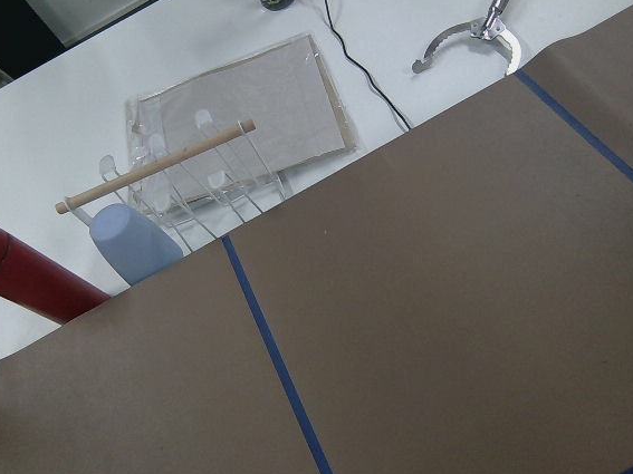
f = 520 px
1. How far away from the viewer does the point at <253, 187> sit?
~772 mm
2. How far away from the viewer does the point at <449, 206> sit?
~557 mm
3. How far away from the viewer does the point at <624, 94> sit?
~563 mm
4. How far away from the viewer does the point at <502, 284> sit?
~500 mm
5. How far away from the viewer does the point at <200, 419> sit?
~518 mm
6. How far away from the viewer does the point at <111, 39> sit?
~1049 mm
